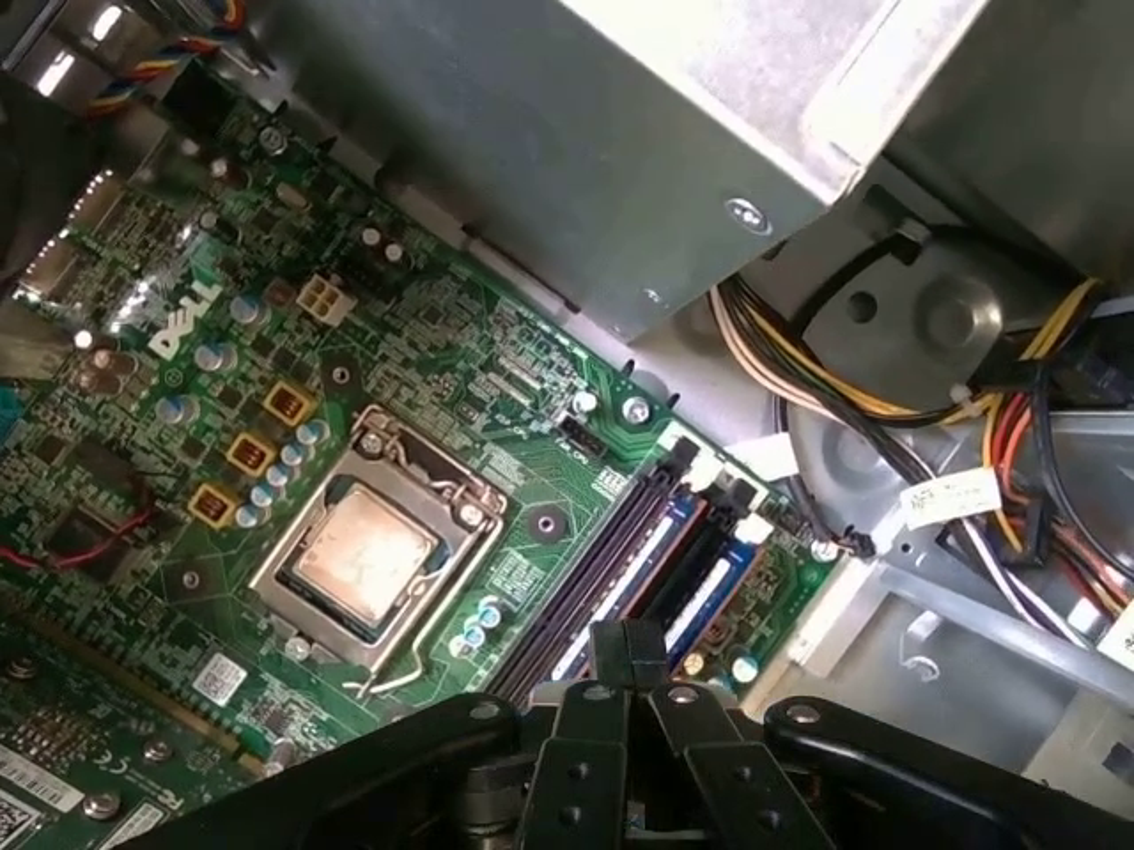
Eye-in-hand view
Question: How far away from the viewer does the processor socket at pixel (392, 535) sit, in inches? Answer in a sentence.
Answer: From where the picture was taken, the processor socket at pixel (392, 535) is about 8in away.

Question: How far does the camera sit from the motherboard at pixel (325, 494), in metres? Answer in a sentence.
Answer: The distance between the lens and the motherboard at pixel (325, 494) is 0.20m.

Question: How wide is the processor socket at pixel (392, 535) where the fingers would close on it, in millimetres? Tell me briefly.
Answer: The processor socket at pixel (392, 535) has a width of 51mm.

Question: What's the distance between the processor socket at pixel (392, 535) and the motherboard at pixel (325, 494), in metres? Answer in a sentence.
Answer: The motherboard at pixel (325, 494) lies at a distance from the processor socket at pixel (392, 535) of about 0.02m.

